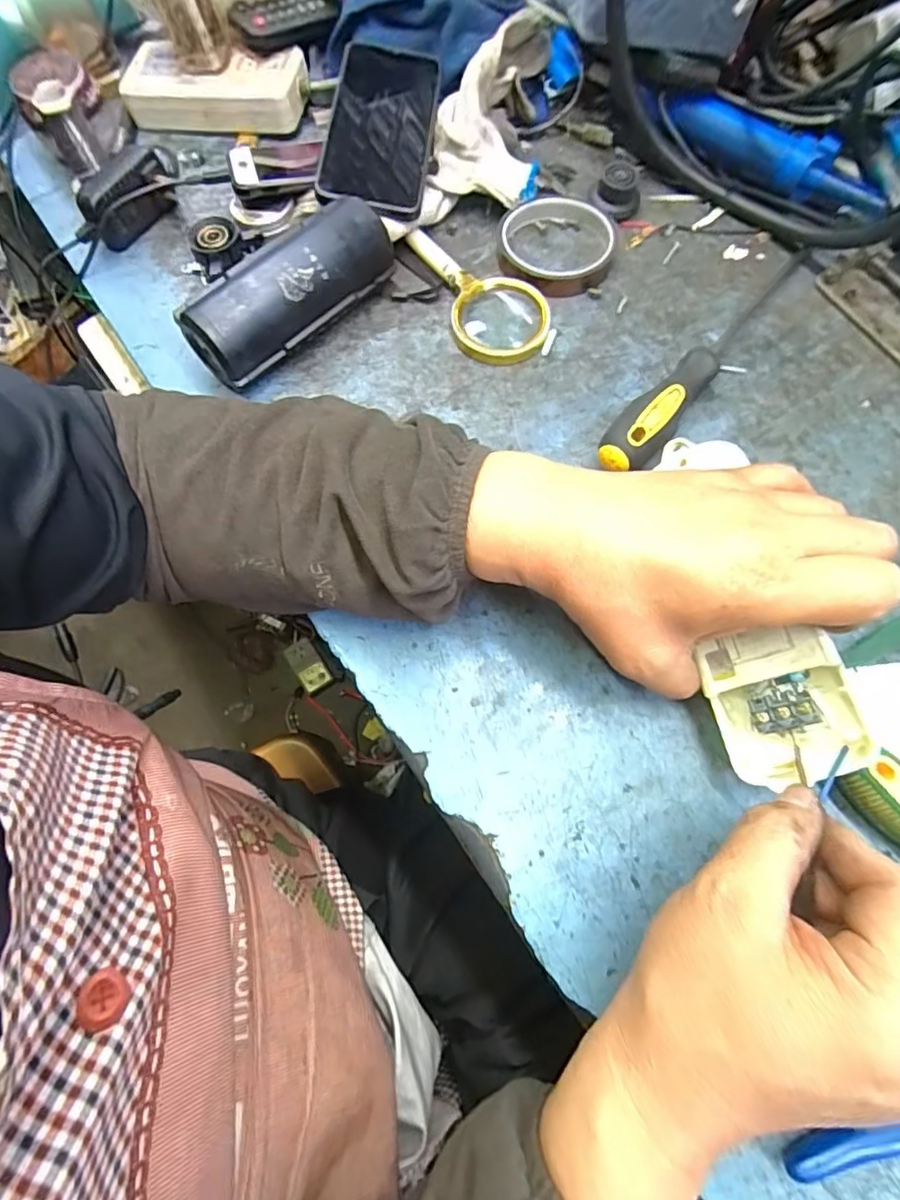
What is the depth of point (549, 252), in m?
0.40
